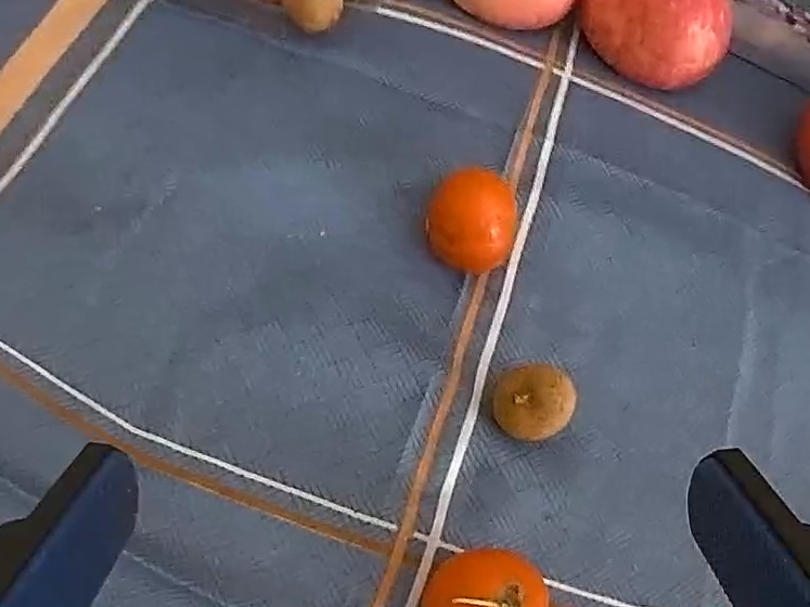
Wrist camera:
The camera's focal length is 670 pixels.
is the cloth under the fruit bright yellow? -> No, it's mostly blue-grey.
How broad is the small brown longan at pixel column 535, row 402? I need it in centimeters. -> 3.0 centimeters
Find the distance between the stem at pixel column 514, row 602 and the camera. I need it in centimeters. -> 16.3 centimeters
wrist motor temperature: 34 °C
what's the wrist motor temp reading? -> 34 °C
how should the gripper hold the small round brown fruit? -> Gently, with light even pressure.
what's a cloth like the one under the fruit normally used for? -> It's normally used to cover and protect a surface such as a table.
